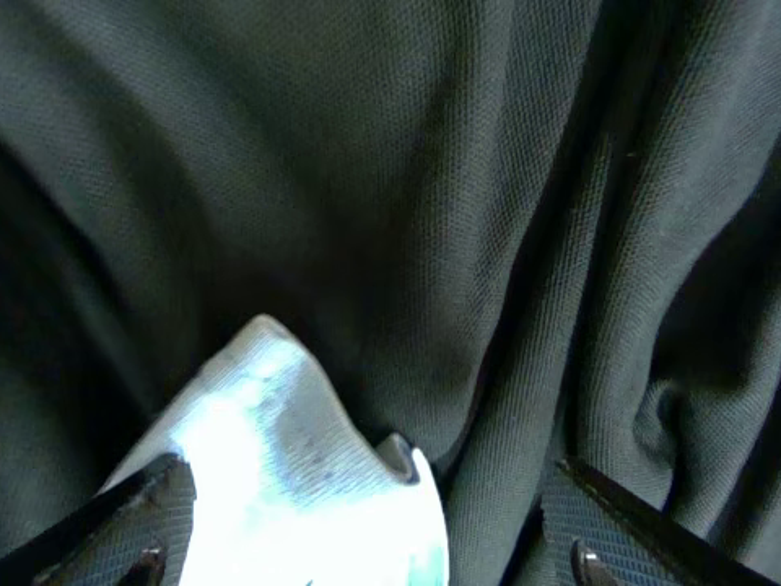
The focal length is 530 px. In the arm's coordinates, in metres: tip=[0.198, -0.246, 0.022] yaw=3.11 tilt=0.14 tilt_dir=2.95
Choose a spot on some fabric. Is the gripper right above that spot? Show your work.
Fabric: at (541, 197)
Where the gripper would land: (360, 447)
Offset right in the image ≈ 0.038 m
Offset up in the image ≈ 0.044 m
Image right, in the arm's axes = (cos(yaw), sin(yaw)) = (cos(3.11), sin(3.11)) = (-1.000, 0.032)
Image up, in the arm's axes = (-sin(yaw), cos(yaw)) = (-0.032, -1.000)
Move = offset right × image right + offset up × image up = 0.038 × (-1.000, 0.032) + 0.044 × (-0.032, -1.000) = (-0.039, -0.043) m
New position = tip + move = (0.198, -0.246) + (-0.039, -0.043) = (0.159, -0.289) m
Distance to move = √((-0.039)² + (-0.043)²) = 0.058 m
Lined up (within 0.02 m)? 0.058 ≥ 0.02, so no
